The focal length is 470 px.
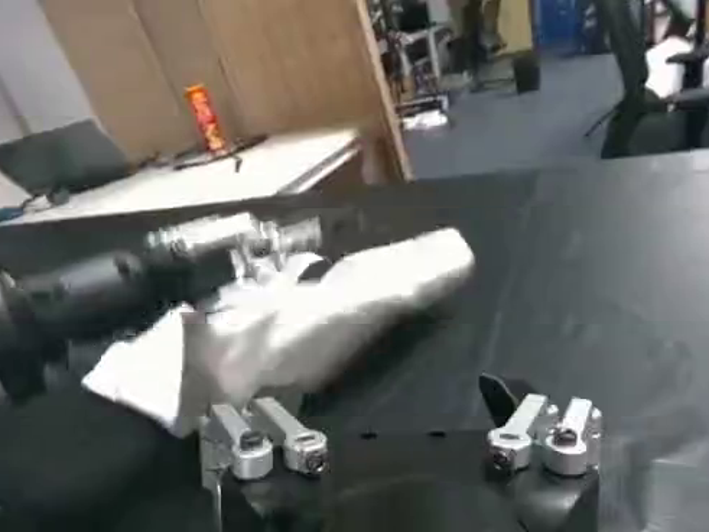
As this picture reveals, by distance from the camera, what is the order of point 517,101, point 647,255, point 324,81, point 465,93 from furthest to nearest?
point 465,93, point 517,101, point 324,81, point 647,255

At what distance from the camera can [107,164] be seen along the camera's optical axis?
1.639 m

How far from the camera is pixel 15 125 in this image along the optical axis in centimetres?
306.9

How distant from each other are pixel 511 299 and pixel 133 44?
2.036 metres

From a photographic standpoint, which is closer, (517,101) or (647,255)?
(647,255)

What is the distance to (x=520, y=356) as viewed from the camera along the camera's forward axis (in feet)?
1.054

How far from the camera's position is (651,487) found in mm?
216

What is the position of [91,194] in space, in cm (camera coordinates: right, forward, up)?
(-86.4, 157.0, 23.5)

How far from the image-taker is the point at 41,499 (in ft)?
1.099

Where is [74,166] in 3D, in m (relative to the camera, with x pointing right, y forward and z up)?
(-0.944, 1.611, 0.333)

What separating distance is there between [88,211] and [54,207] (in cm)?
31.3

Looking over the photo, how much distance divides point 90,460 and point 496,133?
411.7 cm

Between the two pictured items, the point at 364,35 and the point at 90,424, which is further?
the point at 364,35

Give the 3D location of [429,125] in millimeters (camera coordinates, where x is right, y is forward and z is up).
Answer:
(776, 4828, 1443)

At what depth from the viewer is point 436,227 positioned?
55.6 centimetres

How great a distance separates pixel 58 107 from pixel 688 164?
3.829 metres

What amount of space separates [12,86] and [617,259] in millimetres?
3773

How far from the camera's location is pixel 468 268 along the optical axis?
1.302ft

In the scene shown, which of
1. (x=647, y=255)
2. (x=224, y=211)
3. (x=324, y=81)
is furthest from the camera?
(x=324, y=81)

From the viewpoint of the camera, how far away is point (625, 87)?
139.8 cm

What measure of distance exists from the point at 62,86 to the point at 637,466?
4045 millimetres

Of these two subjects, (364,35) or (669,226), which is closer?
(669,226)

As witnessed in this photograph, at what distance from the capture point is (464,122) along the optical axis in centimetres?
466.0
